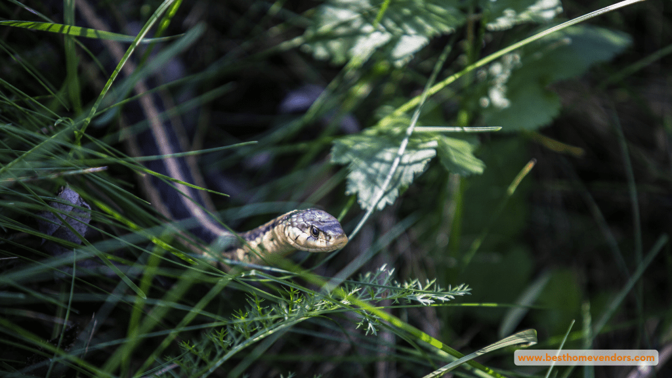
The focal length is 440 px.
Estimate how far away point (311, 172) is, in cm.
15.7
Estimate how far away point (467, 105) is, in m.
0.147
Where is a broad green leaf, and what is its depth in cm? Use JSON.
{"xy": [541, 71], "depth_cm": 14.5}
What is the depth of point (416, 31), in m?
0.134
